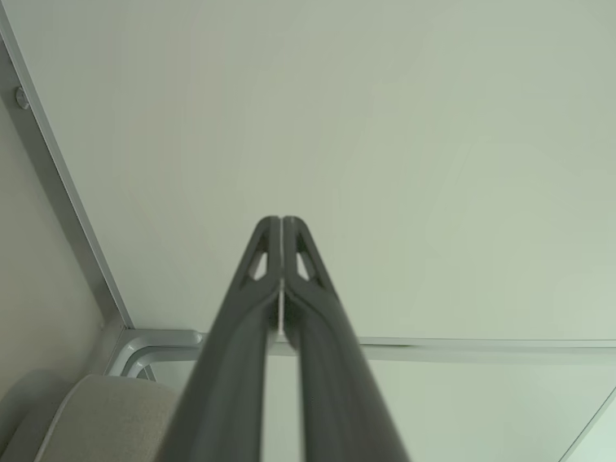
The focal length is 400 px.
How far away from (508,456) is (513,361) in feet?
1.34

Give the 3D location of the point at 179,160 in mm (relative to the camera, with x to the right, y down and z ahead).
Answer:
(-207, -114, 620)

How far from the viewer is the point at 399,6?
1.590ft

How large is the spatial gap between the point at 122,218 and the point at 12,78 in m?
0.30

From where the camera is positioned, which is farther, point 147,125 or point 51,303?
point 51,303

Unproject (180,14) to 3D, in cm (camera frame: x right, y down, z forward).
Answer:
(-16.6, -28.6, 48.8)

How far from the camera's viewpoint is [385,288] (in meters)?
0.78

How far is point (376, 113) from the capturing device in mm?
570

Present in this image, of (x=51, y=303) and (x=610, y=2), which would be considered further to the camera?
(x=51, y=303)

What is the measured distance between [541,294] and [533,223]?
17.9 centimetres

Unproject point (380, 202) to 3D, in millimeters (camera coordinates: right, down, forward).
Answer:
(120, -48, 665)

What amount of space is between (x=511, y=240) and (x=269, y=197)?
413 mm

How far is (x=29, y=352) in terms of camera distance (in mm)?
646

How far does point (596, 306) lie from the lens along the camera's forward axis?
78.6cm

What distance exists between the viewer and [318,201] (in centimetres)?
66.7

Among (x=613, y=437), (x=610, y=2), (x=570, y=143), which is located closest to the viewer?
(x=610, y=2)

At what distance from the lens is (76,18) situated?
0.49 metres

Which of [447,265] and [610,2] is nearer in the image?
[610,2]

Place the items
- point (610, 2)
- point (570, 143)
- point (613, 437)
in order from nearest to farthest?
point (610, 2)
point (570, 143)
point (613, 437)

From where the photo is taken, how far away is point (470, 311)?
81.7 cm

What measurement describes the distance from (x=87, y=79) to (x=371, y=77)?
0.41m

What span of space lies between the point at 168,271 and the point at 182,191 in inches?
7.75

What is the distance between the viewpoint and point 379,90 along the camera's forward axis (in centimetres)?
55.1
